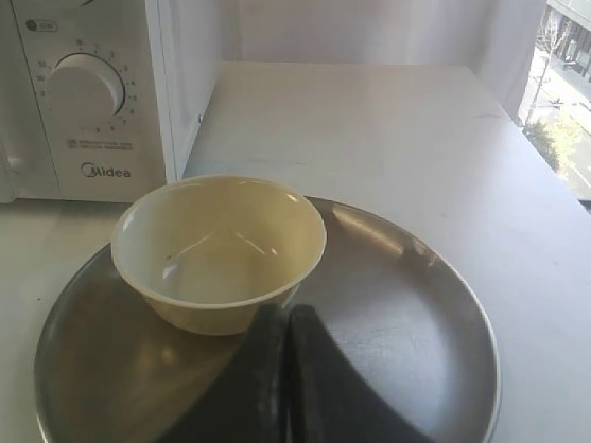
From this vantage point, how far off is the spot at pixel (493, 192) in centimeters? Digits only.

48

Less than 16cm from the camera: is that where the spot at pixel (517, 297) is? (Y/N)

N

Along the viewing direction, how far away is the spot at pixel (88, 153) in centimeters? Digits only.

38

